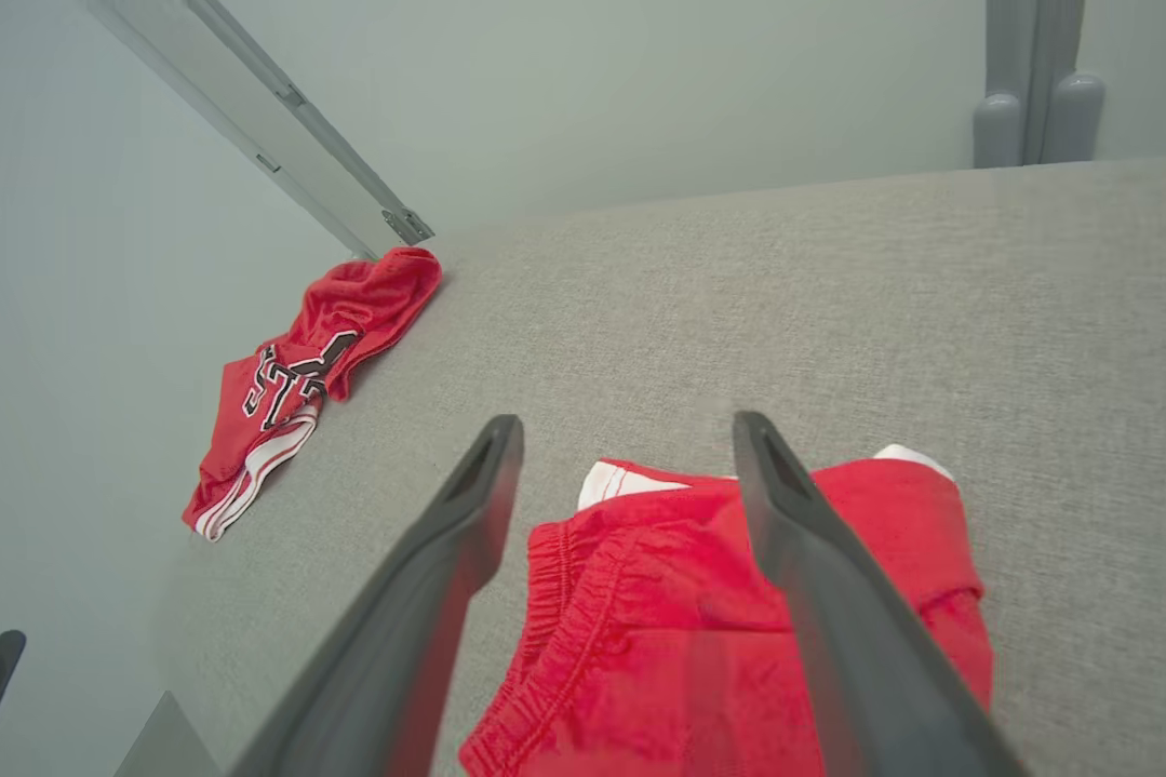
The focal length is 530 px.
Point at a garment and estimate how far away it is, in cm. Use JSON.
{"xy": [361, 305], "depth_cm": 43.8}
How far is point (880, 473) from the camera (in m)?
0.16
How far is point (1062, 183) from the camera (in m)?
0.24
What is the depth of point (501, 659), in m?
0.23
